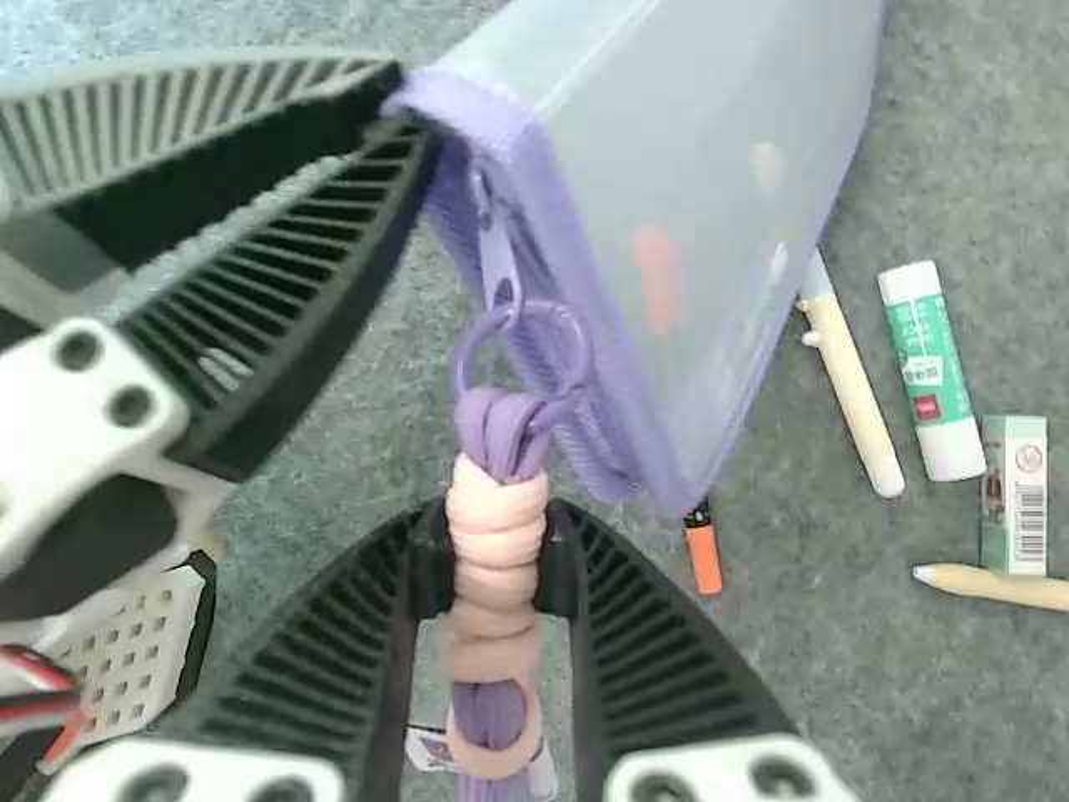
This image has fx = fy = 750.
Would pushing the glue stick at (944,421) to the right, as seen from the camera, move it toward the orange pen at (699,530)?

no

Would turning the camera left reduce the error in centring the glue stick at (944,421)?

no

